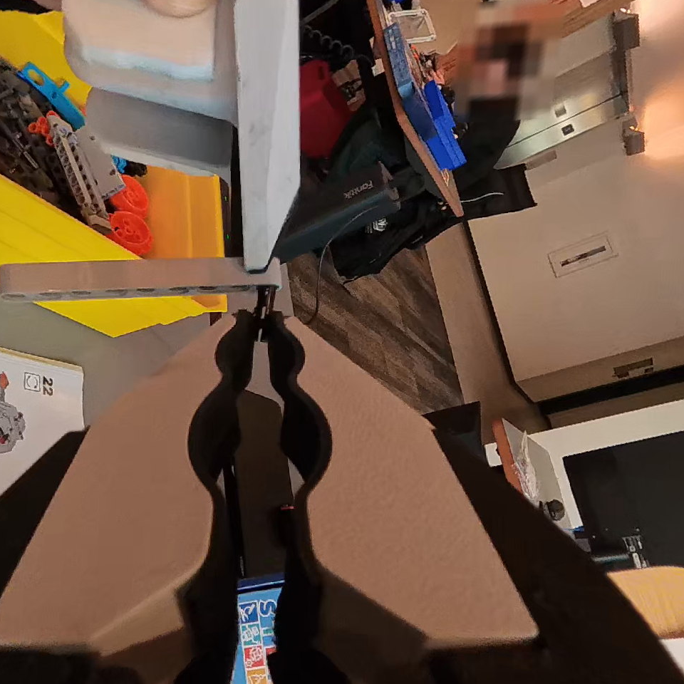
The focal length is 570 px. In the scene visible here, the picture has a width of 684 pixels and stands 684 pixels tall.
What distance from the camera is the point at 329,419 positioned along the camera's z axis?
0.318ft

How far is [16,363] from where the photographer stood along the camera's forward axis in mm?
335

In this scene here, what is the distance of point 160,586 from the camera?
6.6cm

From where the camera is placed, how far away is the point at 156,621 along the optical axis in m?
0.063

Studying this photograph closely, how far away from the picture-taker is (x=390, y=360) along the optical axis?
344.9cm

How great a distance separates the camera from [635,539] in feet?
4.936

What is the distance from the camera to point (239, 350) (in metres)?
0.119

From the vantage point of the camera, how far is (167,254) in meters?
0.431

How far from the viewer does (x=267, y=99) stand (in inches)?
5.52
